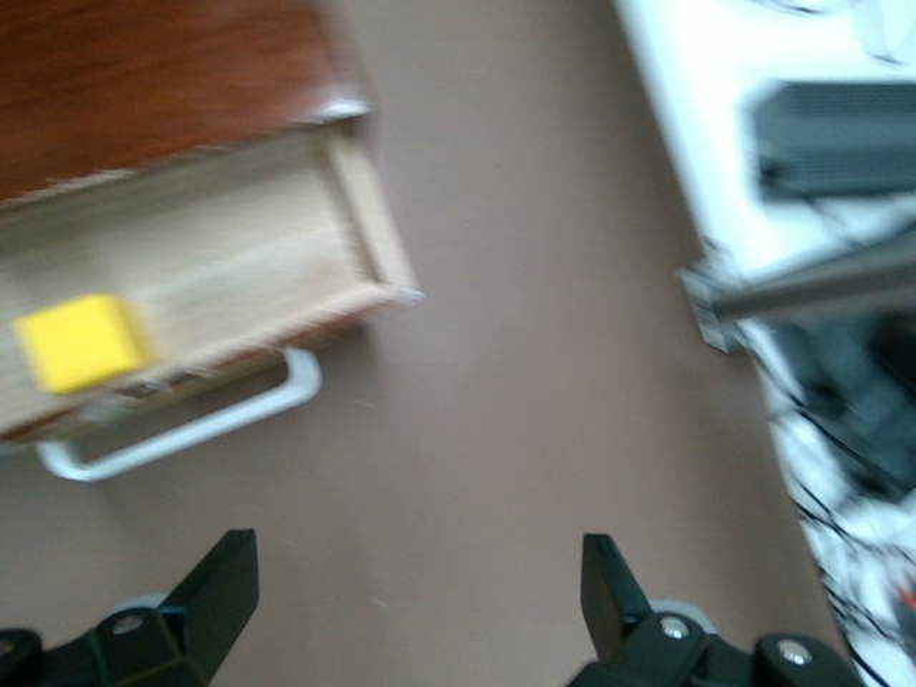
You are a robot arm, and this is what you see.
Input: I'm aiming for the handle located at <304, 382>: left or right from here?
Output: left
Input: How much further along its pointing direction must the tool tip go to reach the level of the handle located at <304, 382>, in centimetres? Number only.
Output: 21.2
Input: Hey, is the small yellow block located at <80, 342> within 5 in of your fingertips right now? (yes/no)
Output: no
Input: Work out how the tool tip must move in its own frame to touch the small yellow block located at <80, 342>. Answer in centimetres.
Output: left 21.1, then up 4.3, then forward 16.6
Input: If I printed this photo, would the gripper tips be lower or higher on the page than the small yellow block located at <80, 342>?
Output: lower
